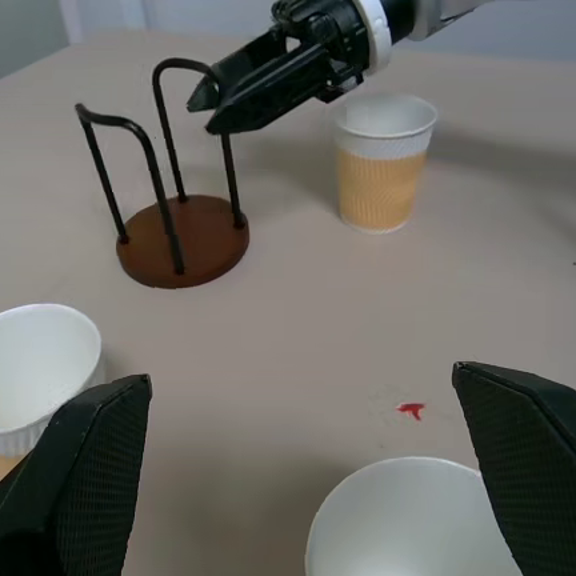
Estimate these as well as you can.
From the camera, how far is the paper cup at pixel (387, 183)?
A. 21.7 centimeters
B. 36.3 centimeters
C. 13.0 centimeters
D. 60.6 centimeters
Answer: B
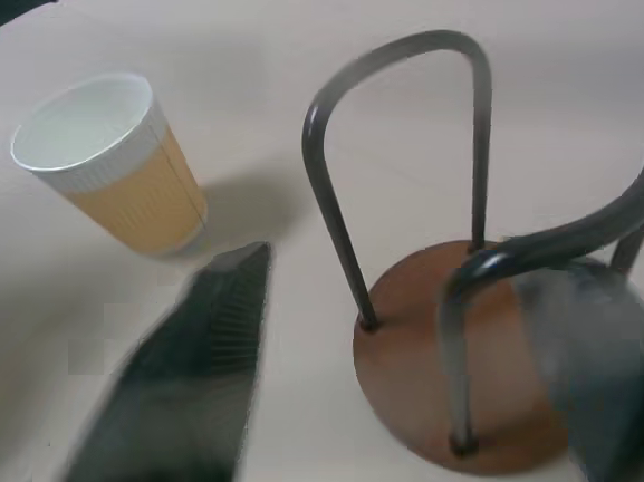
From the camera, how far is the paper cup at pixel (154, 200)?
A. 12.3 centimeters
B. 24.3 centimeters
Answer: B
